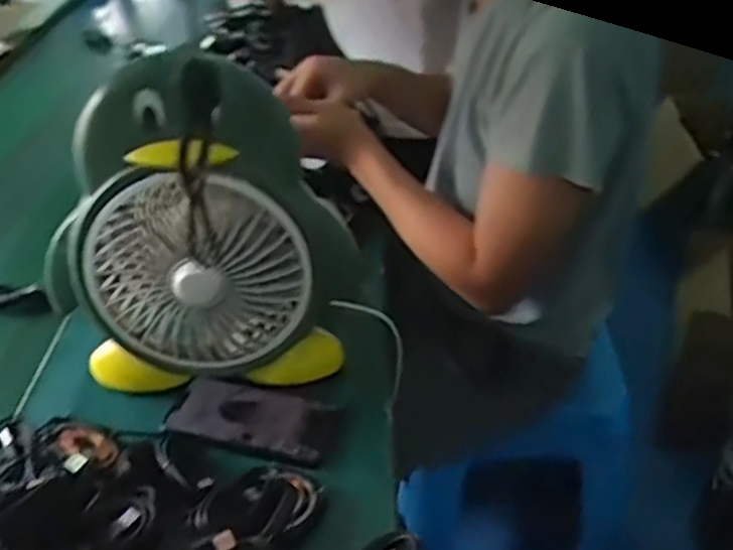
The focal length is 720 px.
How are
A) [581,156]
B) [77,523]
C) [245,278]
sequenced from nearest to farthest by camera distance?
[77,523], [245,278], [581,156]

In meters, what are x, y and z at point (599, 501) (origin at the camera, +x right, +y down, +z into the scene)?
(0.356, 0.346, 1.103)

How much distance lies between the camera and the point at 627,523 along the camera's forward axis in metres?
1.130

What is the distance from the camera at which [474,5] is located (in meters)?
0.832

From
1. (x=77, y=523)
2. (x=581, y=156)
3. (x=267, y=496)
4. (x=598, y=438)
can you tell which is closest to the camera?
(x=77, y=523)

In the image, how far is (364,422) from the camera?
2.045 ft

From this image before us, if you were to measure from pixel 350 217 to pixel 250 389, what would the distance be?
333mm

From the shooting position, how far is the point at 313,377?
2.243 ft

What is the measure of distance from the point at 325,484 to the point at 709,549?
0.865m

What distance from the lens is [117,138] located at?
0.569 meters

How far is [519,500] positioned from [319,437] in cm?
58.1

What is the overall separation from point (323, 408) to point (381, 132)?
673 mm

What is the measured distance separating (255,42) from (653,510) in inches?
40.32

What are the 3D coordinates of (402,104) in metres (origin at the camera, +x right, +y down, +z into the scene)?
(0.051, -0.242, 1.023)

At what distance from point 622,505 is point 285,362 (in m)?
0.706

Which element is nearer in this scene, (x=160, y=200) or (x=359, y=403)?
(x=160, y=200)

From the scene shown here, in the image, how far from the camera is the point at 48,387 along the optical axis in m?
0.688

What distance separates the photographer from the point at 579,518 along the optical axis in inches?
43.76

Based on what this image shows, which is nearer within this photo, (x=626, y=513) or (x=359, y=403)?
(x=359, y=403)

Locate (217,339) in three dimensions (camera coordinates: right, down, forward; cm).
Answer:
(-13.3, 5.8, 64.7)

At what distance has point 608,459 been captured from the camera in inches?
41.93

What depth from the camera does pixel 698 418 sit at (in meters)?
1.188

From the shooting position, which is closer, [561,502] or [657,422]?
[561,502]
